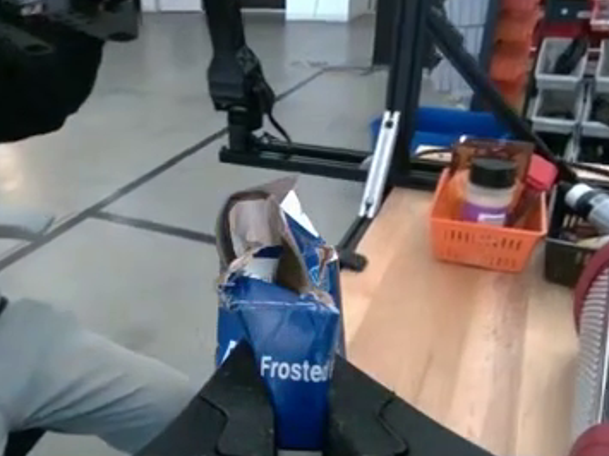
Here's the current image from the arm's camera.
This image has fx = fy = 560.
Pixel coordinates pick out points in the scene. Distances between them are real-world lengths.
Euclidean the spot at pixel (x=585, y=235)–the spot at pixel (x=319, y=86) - 4.001 m
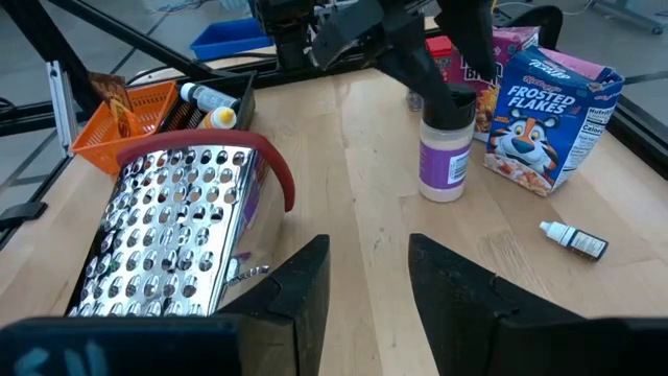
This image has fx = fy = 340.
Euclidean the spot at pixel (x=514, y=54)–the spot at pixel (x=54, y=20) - 0.704 m
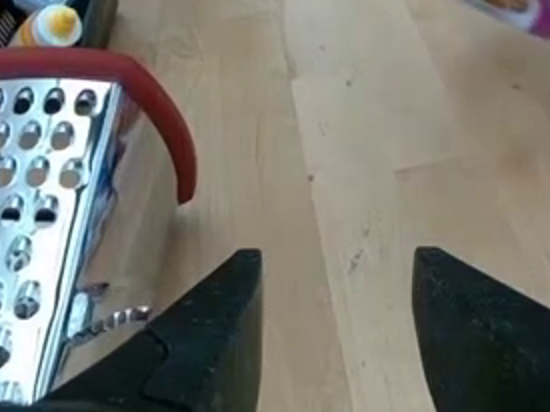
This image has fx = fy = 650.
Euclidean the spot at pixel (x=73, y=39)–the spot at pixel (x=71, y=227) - 0.197 m
